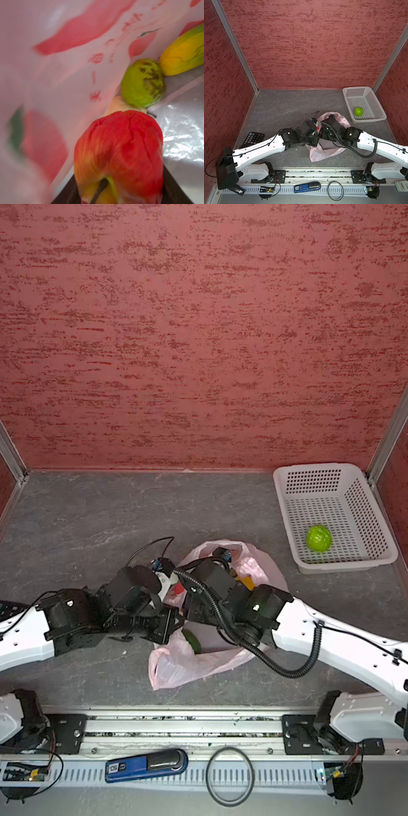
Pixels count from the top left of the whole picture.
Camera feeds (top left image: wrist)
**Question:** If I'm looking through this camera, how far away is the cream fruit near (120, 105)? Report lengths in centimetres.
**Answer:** 20.3 centimetres

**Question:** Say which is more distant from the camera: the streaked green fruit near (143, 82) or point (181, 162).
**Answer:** point (181, 162)

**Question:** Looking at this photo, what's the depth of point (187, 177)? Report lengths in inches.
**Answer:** 6.9 inches

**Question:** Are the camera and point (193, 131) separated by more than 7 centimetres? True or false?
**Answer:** true

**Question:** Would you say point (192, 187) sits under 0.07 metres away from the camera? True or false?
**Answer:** false

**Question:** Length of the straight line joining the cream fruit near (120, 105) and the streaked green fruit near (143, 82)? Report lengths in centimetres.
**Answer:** 6.2 centimetres

